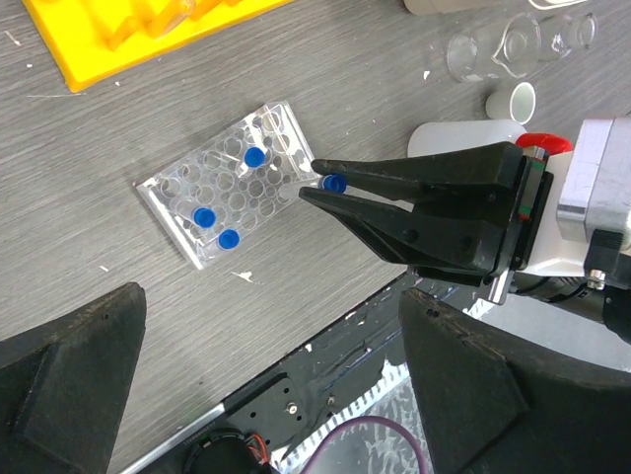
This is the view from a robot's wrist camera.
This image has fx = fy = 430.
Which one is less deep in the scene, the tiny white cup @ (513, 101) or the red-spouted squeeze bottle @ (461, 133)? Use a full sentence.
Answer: Between the tiny white cup @ (513, 101) and the red-spouted squeeze bottle @ (461, 133), the one closer to the camera is the red-spouted squeeze bottle.
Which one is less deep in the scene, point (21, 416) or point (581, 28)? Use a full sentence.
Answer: Between point (21, 416) and point (581, 28), the one closer to the camera is point (21, 416).
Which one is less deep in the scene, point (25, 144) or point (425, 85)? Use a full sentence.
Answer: Between point (25, 144) and point (425, 85), the one closer to the camera is point (25, 144).
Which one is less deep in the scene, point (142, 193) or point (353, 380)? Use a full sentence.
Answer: Between point (142, 193) and point (353, 380), the one closer to the camera is point (142, 193).
